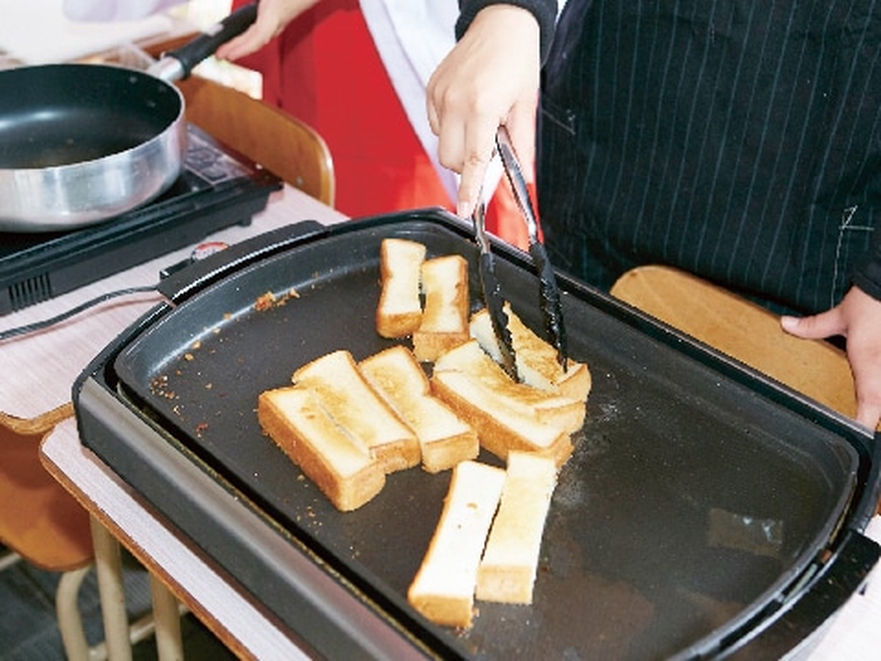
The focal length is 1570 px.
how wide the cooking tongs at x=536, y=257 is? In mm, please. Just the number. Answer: 53
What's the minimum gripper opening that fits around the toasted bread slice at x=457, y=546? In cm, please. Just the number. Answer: 3.5
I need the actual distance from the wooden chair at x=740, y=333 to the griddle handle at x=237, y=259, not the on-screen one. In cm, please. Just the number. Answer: 45.8
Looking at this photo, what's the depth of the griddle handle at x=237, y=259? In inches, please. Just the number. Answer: 50.0
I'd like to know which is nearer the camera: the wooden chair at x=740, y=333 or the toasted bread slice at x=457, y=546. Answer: toasted bread slice
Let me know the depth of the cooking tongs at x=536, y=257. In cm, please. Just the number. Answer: 121.3
